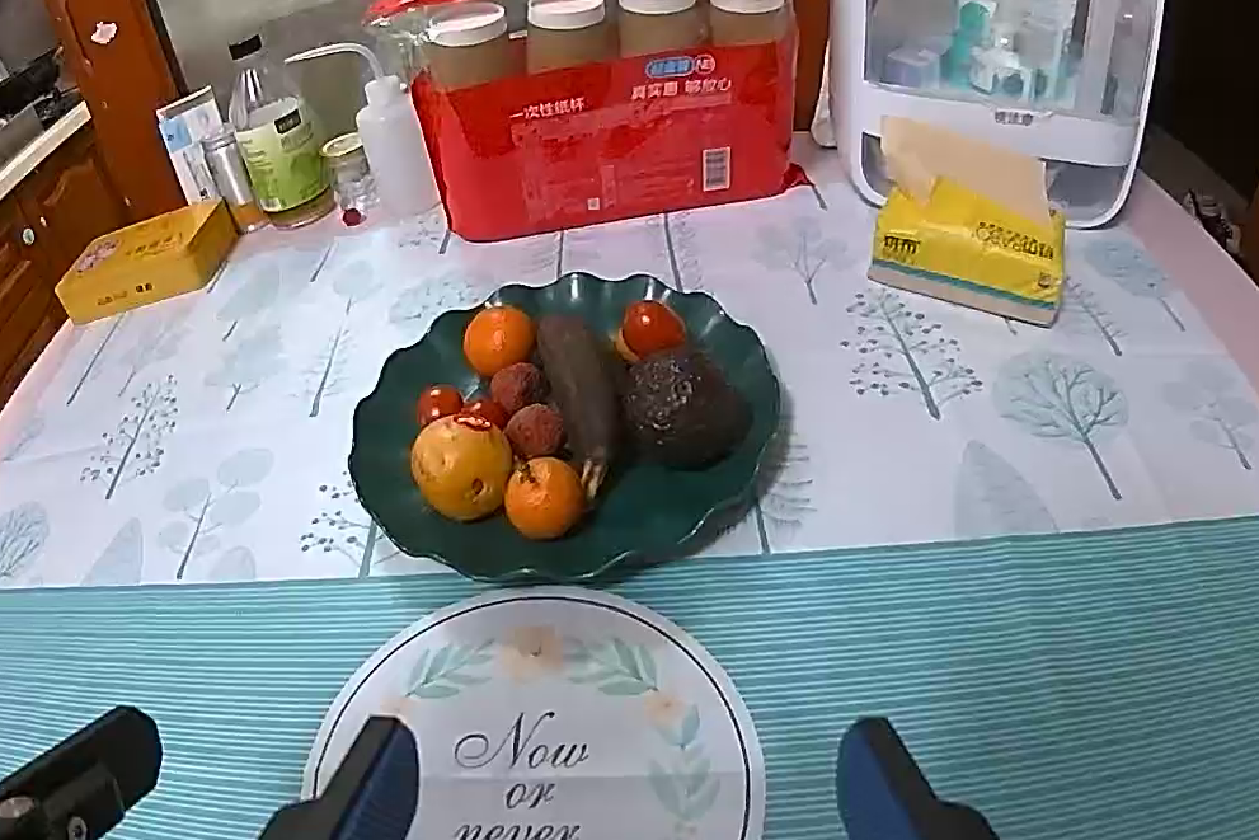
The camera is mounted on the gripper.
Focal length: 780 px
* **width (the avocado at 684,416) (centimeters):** 6
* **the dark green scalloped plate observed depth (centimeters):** 39
